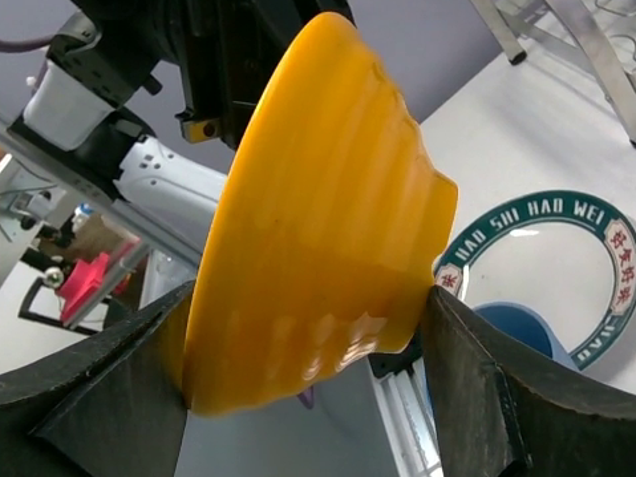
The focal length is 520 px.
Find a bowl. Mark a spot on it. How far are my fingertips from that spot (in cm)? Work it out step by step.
Where the fingertips would meet: pixel (311, 294), depth ≈ 14.9 cm
Bowl: pixel (320, 207), depth ≈ 10.9 cm
Ahead = object depth - fingertip depth = 10.9 - 14.9 = -4.0 cm
Right of the fingertips ≈ 0.3 cm
Down from the fingertips ≈ -2.3 cm
Straight-line distance = √(ahead² + right² + down²) = √((-4.0)² + 0.3² + (-2.3)²) = 4.6 cm
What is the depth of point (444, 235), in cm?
14.2
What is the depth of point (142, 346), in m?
0.102
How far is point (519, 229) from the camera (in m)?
0.509
